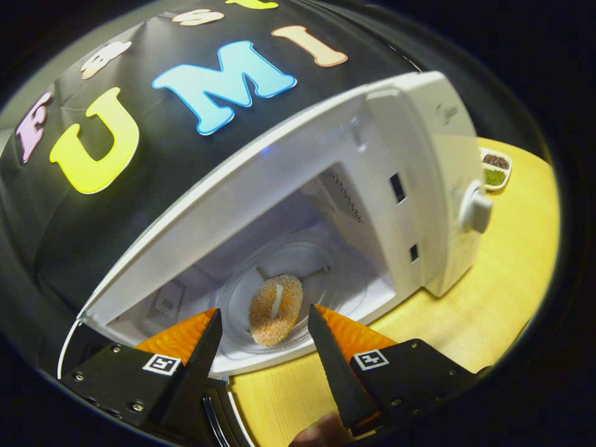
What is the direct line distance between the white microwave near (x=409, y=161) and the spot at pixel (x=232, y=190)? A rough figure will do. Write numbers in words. one hundred eleven millimetres
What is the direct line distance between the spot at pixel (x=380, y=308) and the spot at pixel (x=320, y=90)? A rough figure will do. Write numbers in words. five hundred seventy-nine millimetres
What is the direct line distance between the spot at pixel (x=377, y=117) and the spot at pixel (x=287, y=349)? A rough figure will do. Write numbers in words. two hundred seventy-seven millimetres
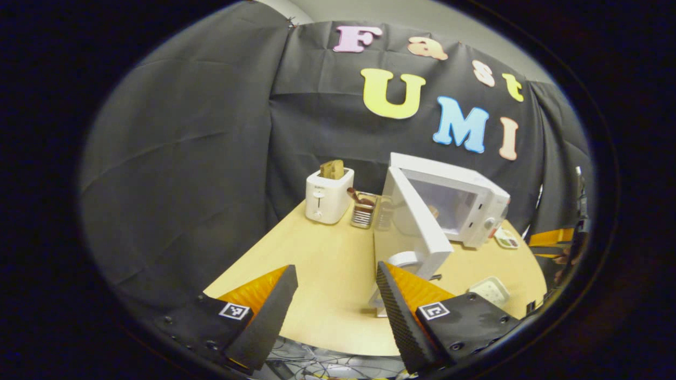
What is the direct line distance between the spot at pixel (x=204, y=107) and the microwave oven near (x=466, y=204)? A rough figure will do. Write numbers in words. one thousand eighty-five millimetres
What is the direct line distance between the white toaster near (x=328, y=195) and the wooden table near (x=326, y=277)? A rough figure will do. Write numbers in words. two hundred ninety-two millimetres
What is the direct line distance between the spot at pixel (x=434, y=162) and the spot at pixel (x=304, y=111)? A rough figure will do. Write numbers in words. seven hundred twenty-two millimetres
